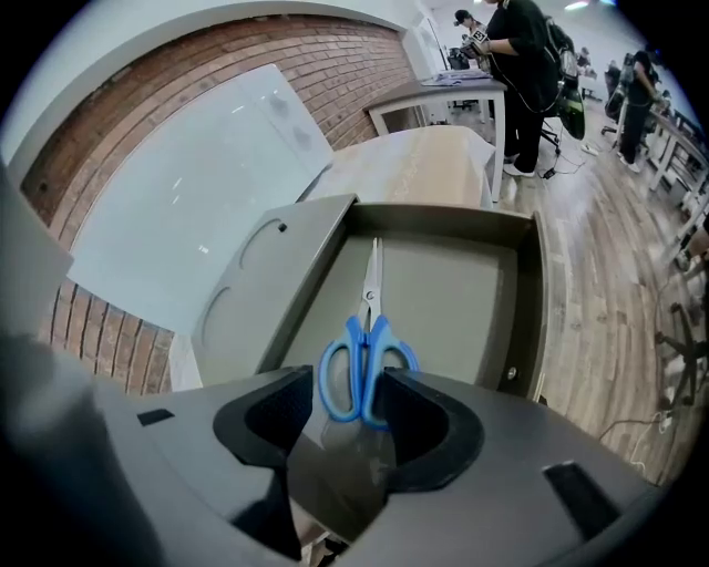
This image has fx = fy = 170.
Operator: Tell me how far into the scene the open grey box at (x=454, y=298) sits, measured from the camera. Use inches. No need to be exact.
Robot: 4 inches.
Operator: I'm trying to tell which is farther from the camera, the spot at pixel (x=336, y=276) or the spot at pixel (x=369, y=148).
Robot: The spot at pixel (x=369, y=148).
Operator: What's nearer the camera in this picture, the spot at pixel (x=328, y=420) or the spot at pixel (x=226, y=338)?
Robot: The spot at pixel (x=328, y=420).
